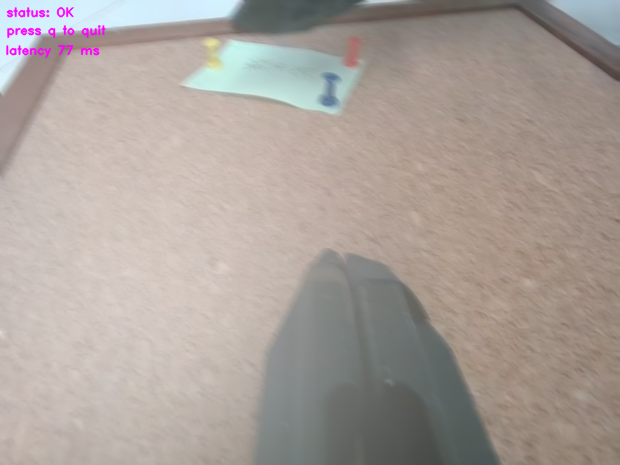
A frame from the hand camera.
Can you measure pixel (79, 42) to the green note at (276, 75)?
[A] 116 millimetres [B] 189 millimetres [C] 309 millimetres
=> A
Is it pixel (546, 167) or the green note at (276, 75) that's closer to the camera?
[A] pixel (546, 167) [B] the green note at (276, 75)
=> A
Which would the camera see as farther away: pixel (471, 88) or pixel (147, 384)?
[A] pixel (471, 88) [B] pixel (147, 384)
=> A
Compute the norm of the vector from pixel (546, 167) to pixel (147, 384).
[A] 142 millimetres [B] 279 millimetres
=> A
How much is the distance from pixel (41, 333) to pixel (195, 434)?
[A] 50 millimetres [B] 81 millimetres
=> A
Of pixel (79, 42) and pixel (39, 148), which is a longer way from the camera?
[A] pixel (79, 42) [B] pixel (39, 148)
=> A
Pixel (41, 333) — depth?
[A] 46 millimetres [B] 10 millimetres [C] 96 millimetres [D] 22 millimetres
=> C
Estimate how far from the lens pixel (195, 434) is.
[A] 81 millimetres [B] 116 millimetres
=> A
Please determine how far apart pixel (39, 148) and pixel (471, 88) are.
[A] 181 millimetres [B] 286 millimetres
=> A
